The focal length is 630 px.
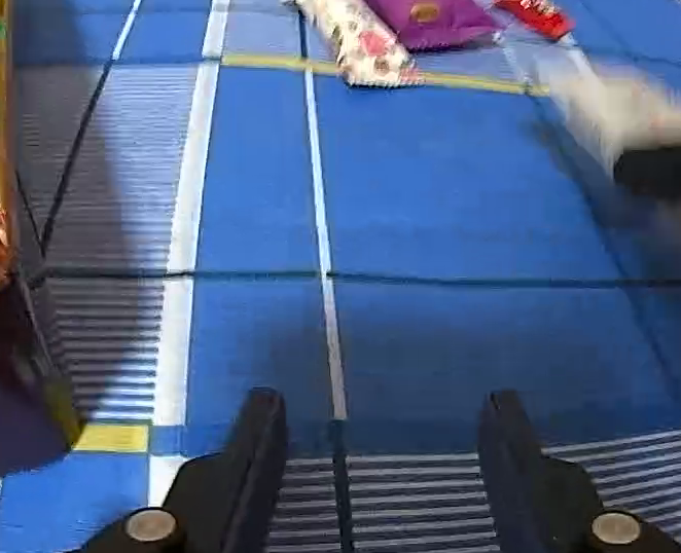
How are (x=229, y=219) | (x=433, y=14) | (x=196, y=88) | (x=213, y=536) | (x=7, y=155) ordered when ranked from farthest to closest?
(x=433, y=14) → (x=196, y=88) → (x=229, y=219) → (x=7, y=155) → (x=213, y=536)

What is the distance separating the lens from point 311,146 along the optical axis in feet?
0.69

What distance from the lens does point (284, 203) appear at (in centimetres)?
19.0

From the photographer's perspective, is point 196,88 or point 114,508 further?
point 196,88

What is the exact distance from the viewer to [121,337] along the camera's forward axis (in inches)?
5.97

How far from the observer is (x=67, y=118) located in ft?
0.68

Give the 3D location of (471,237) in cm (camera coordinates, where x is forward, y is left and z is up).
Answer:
(19.0, -4.0, 1.2)

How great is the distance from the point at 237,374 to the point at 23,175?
0.10 m

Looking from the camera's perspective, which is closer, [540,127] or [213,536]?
[213,536]

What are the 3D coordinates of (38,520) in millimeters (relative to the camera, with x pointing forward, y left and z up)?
(118, 65, -53)

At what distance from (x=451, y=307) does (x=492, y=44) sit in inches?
6.57

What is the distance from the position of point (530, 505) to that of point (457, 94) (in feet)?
0.64

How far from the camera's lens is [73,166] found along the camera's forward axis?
19.1 cm

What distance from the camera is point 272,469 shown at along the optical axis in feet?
0.33

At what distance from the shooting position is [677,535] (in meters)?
0.13

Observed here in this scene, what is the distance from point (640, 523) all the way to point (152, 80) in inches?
8.55

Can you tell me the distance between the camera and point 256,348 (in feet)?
0.51

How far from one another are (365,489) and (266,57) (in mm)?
178

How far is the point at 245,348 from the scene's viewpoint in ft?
0.50

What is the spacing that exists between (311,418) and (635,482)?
8.2 cm

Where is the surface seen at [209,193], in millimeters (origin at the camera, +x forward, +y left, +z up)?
(188, 40, 25)

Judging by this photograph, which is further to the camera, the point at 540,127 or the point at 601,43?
the point at 601,43

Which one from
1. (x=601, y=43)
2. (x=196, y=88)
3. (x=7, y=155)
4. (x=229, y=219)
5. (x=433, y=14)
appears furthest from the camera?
(x=601, y=43)
